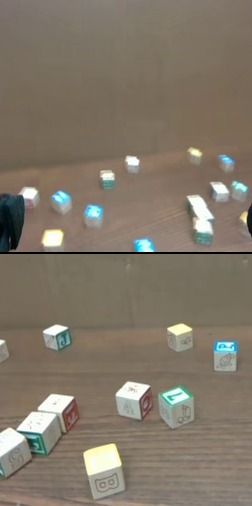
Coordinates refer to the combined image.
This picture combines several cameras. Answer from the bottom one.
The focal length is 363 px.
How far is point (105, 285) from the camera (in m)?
0.628
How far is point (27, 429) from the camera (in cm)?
36.2
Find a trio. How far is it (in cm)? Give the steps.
Pixel: (39, 432)
Opposite edges: (24, 420), (48, 453)
Apparent size = √((48 − 24)² + (453 − 420)²) = 41 px
Physical size ≈ 4.2 cm
Distance = focal length × physical size ÷ apparent size = 363 × 4.2 ÷ 41 = 37.2 cm
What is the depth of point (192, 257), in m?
0.582
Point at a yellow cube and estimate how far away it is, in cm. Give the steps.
Pixel: (103, 470)
Opposite edges: (99, 447), (110, 495)
Apparent size = √((110 − 99)² + (495 − 447)²) = 49 px
Physical size ≈ 4.2 cm
Distance = focal length × physical size ÷ apparent size = 363 × 4.2 ÷ 49 = 31.1 cm
